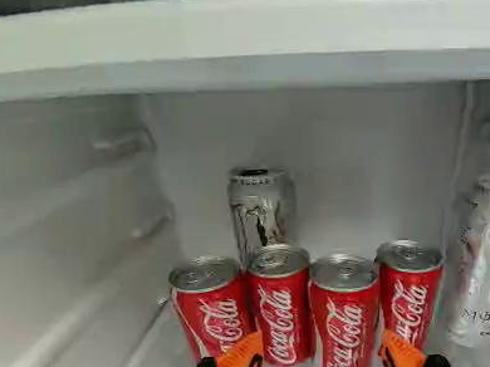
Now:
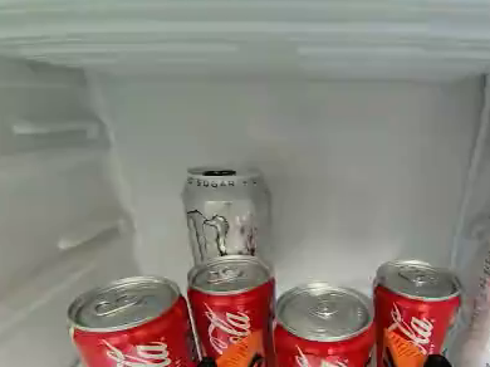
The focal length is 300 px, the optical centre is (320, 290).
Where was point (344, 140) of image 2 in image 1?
[350, 133]
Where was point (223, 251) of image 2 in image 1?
[262, 234]
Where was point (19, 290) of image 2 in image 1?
[112, 270]
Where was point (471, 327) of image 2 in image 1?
[453, 279]
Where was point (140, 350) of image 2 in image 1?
[220, 304]
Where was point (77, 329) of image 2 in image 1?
[177, 291]
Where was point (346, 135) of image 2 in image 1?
[351, 129]
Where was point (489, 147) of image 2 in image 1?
[473, 133]
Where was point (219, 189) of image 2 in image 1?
[257, 186]
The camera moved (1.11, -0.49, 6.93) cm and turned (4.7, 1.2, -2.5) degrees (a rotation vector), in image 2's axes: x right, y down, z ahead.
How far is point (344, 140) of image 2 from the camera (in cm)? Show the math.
Match in image 1: (350, 133)
Lens distortion: small
Corrected for the turn = (350, 133) rotated by (-4.7, -1.2, 2.5) degrees = (349, 165)
Shift in y = 165 - 140 = 25 px
Pixels from centre = 165 - 290 = -125 px
Depth = (focal length × move down - pixels from centre × move ahead) / shift = (300 × (-0.49) - (-125) × 6.93) / 25 = (-147 - (-866.25)) / 25 = 719.25 / 25 = 28.8 cm
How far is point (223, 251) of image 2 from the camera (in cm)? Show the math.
Match in image 1: (262, 234)
Lens distortion: small
Corrected for the turn = (262, 234) rotated by (-4.7, -1.2, 2.5) degrees = (258, 256)
Shift in x = 258 - 223 = 35 px
Pixels from centre = 258 - 320 = -62 px
Depth = (focal length × move right - pixels from centre × move ahead) / shift = (300 × 1.11 - (-62) × 6.93) / 35 = (333 - (-429.66)) / 35 = 762.66 / 35 = 21.8 cm
